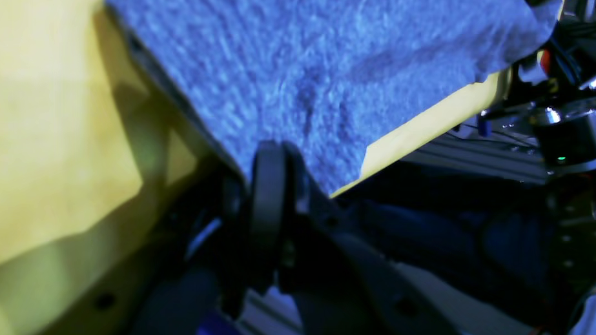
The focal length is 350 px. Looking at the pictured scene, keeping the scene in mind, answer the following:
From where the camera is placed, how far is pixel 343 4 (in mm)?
123

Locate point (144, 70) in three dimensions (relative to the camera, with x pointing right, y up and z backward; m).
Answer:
(-0.037, 0.024, -0.083)

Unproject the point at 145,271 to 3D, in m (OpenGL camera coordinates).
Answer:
(-0.031, -0.021, -0.067)

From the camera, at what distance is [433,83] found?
0.203 meters

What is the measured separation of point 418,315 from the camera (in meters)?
0.063

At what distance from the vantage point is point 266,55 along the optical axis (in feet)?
0.330

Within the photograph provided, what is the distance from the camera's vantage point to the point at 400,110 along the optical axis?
0.186 m

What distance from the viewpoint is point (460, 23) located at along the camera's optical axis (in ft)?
0.620

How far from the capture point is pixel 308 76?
115 millimetres

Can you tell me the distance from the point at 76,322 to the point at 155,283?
0.58 inches

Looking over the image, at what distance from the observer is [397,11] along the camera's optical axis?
143mm

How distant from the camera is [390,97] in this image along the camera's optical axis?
6.76 inches

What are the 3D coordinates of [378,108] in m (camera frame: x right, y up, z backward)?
(0.035, 0.026, -0.163)

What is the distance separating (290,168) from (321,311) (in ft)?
0.125

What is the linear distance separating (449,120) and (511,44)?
0.233 ft
